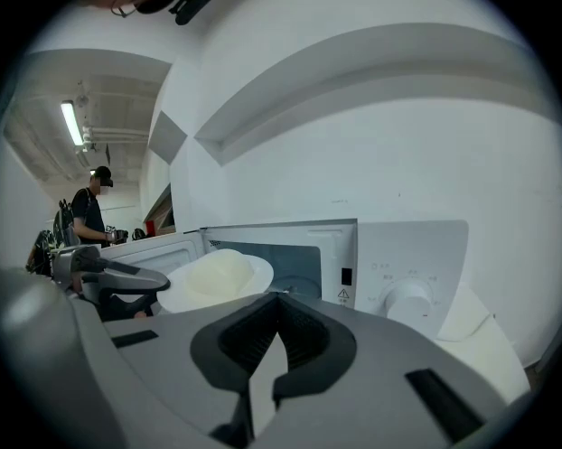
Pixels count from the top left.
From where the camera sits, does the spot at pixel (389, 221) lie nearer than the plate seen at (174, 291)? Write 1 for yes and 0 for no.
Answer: 1
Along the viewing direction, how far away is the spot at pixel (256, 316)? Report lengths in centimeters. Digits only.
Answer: 8
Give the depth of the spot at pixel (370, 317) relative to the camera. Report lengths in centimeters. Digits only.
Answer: 6
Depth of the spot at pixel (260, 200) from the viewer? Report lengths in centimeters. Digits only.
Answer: 56
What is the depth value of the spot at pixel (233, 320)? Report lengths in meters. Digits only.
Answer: 0.06
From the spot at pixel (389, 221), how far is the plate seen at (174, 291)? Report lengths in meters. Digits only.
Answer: 0.22
